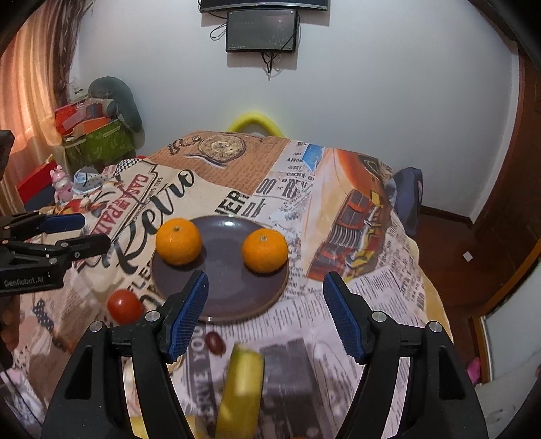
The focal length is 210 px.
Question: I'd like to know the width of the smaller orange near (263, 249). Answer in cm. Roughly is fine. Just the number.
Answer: 6

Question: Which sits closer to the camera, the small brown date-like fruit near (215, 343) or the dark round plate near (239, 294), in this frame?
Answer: small brown date-like fruit

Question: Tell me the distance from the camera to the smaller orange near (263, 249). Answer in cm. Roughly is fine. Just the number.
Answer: 27

